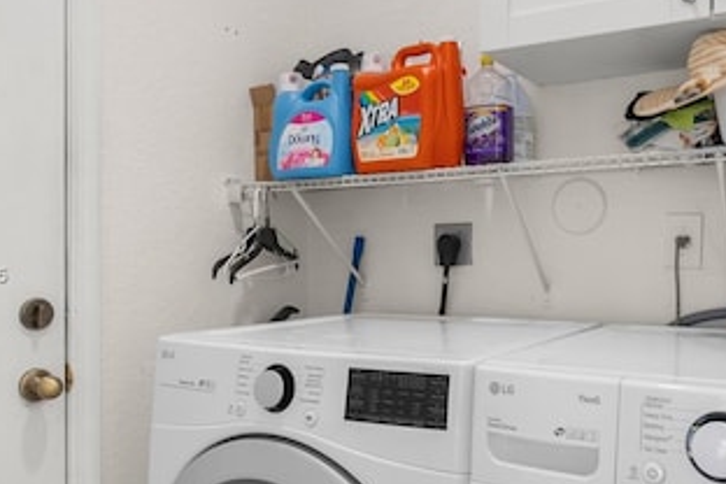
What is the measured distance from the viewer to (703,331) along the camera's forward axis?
142 centimetres

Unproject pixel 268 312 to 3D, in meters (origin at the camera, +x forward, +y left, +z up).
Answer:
(2.16, 0.28, -0.23)

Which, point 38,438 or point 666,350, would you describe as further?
point 38,438

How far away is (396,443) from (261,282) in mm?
1162

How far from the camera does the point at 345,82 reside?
1.83 metres

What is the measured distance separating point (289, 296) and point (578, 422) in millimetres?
1441

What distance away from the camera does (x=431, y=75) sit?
1.68 meters

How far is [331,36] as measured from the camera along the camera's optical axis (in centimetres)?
226

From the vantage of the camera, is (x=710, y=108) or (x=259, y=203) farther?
(x=259, y=203)

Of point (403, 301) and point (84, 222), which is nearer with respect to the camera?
point (84, 222)

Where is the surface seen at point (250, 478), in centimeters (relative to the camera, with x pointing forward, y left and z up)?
(121, 19, -42)

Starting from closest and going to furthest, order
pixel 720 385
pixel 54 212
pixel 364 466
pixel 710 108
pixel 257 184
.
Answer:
pixel 720 385
pixel 364 466
pixel 710 108
pixel 54 212
pixel 257 184

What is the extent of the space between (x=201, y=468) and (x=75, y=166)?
0.79 meters

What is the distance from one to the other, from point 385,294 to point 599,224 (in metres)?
0.70

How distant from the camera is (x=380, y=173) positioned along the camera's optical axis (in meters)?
1.74

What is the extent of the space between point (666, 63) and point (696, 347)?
2.37 feet

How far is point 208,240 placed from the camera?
197cm

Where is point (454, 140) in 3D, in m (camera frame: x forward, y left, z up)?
(1.69, -0.24, 0.25)

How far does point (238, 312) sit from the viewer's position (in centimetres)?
206

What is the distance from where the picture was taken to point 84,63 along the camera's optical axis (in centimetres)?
168

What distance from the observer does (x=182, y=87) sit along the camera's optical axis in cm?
193

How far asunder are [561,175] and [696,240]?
1.29 feet

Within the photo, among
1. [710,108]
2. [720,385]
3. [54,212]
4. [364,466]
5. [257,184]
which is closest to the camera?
[720,385]
